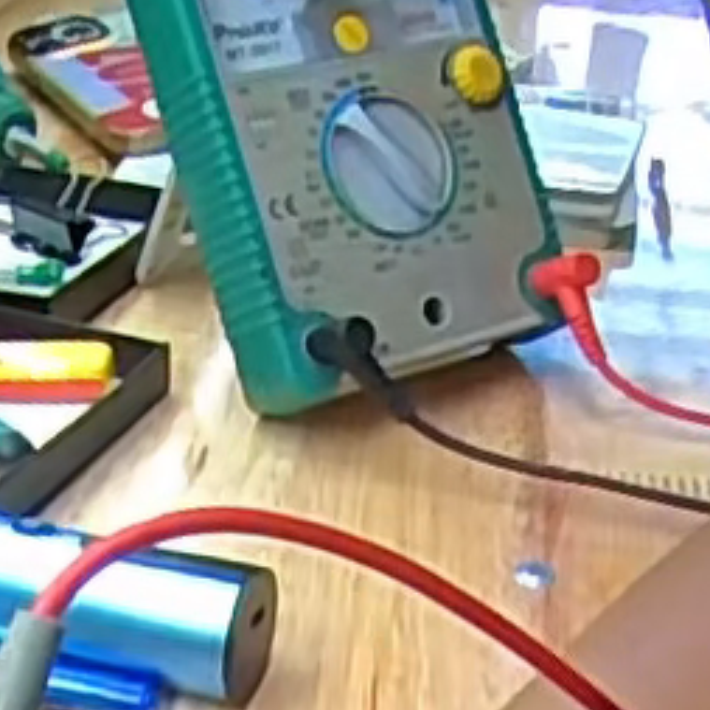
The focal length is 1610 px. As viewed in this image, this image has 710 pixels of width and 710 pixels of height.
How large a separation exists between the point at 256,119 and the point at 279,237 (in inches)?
1.31

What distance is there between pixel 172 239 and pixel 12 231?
0.084 m

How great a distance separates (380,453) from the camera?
0.448 meters

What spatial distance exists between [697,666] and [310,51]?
23.7 cm

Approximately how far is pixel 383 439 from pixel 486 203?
79 mm

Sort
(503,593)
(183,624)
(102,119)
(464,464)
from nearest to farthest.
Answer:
(183,624), (503,593), (464,464), (102,119)

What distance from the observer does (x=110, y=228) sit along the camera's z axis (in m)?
0.586

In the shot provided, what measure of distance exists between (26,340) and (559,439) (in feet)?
0.525

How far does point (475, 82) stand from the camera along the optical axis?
1.554ft

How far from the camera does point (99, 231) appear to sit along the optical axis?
58.7 centimetres

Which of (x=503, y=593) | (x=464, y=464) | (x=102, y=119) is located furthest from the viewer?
(x=102, y=119)

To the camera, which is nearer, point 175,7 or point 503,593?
point 503,593

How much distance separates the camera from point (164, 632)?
0.348 m

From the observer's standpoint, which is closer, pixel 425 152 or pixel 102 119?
pixel 425 152

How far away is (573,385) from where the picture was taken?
491 mm

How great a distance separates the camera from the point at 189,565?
35.1cm

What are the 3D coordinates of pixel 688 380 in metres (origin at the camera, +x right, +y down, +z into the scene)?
(0.519, 0.039, 2.509)

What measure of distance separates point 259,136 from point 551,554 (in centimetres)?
13.8

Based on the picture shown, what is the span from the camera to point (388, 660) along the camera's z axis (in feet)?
1.217

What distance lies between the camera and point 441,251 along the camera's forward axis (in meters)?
0.465

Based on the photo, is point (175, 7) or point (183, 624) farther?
point (175, 7)

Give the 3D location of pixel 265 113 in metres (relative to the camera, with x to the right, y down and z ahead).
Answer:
(-0.025, -0.067, 0.443)

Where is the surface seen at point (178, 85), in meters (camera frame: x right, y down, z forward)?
(-0.049, -0.075, 0.447)
